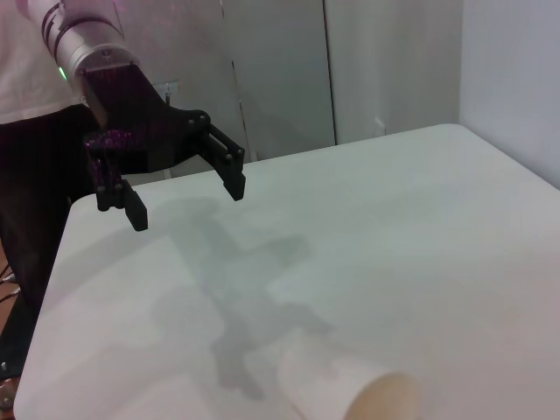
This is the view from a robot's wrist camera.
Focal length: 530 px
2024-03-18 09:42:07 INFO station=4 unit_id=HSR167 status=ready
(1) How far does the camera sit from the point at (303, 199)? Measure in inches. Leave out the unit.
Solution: 27.2
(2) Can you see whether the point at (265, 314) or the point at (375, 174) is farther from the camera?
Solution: point at (375, 174)
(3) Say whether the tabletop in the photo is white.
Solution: Yes, it's white.
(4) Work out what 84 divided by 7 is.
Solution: 84 divided by 7 is 12.
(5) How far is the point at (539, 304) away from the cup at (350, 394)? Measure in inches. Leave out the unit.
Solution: 8.0
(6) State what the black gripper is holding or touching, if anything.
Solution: The gripper isn't holding or touching anything.
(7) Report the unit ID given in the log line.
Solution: HSR167
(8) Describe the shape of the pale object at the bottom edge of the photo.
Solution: It is roughly cylindrical, with a round end.
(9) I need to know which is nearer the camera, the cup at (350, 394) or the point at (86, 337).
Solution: cup at (350, 394)
